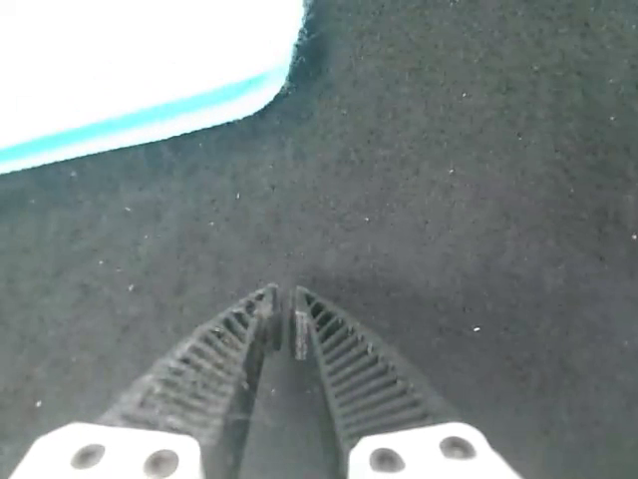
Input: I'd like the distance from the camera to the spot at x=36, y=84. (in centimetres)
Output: 13.8 centimetres
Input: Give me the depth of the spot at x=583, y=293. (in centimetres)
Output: 14.5 centimetres
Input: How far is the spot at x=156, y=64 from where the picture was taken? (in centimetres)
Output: 14.1 centimetres
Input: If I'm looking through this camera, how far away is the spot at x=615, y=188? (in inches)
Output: 5.8 inches
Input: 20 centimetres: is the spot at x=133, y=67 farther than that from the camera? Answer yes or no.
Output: No
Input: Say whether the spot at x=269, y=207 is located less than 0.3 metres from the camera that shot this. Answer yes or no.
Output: Yes
